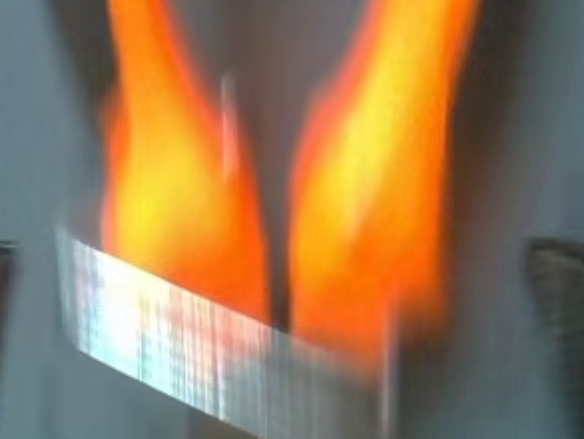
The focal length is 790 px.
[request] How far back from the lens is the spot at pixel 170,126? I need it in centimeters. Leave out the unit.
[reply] 10.3
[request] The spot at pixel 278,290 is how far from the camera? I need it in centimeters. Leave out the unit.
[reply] 11.0
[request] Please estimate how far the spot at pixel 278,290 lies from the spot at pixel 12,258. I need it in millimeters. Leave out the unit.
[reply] 37
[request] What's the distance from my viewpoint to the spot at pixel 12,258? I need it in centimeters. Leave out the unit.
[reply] 9.1
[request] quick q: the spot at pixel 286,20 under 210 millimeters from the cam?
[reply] yes
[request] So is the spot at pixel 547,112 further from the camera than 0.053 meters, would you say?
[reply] yes
